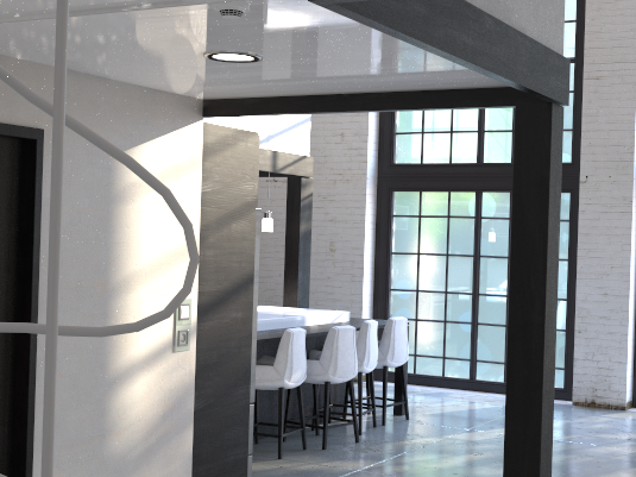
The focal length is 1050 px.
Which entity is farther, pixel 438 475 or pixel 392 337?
pixel 392 337

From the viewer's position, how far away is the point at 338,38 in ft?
11.7

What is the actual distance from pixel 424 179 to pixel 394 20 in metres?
9.00

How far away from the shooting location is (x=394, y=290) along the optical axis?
12.1m

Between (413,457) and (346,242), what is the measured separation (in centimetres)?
454

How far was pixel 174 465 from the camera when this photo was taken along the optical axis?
517 cm

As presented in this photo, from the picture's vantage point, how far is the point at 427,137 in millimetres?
11958

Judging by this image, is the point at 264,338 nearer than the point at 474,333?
Yes

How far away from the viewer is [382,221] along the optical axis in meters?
12.2

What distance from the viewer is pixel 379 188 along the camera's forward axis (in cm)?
1218

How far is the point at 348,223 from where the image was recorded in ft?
39.7

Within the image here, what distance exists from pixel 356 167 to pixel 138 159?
730 centimetres

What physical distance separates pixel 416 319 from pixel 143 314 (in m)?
7.32

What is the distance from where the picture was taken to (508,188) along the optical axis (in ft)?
37.4

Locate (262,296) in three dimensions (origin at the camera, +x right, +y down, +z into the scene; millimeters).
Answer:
(-667, 699, 12674)

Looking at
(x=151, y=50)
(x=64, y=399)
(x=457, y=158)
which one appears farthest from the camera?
(x=457, y=158)

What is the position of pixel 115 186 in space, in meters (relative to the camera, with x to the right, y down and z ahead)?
(-0.90, -0.23, 4.75)

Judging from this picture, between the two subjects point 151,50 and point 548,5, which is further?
point 548,5

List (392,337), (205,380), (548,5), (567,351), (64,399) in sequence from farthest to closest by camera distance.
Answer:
(567,351) > (392,337) > (205,380) > (64,399) > (548,5)

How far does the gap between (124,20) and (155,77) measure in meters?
1.21

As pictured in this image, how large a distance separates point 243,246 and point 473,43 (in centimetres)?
257

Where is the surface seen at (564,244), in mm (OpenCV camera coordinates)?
(2620, 64, 11125)

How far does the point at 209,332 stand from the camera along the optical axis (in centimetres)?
552
